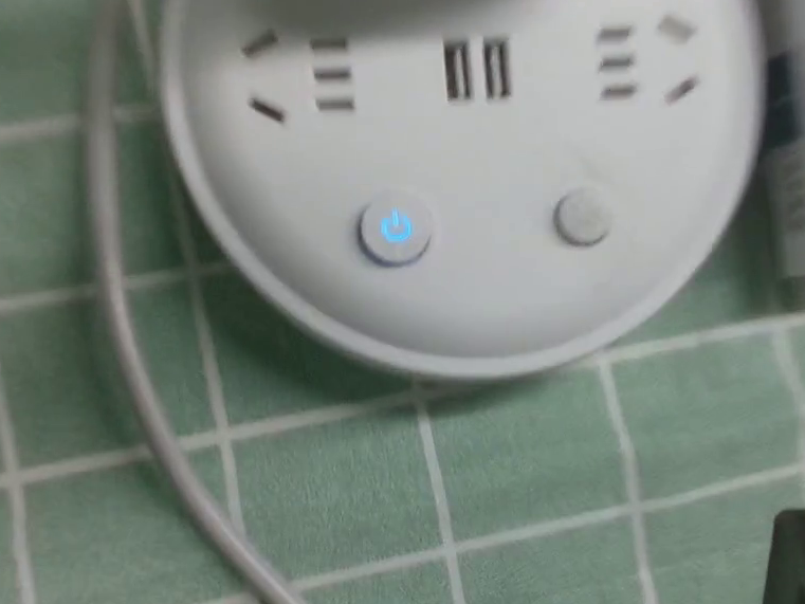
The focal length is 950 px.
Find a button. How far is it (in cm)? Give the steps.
Position in the image: (397, 220)
Endpoints: (360, 230), (432, 230)
Span in the image = 432 - 360 = 72 px
Real span ≈ 1.5 cm
Depth = focal length · real span / span in the image = 950 · 1.5 / 72 = 19.8 cm
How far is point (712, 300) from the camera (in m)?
0.249
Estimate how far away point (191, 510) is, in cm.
22.3
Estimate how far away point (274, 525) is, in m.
0.231
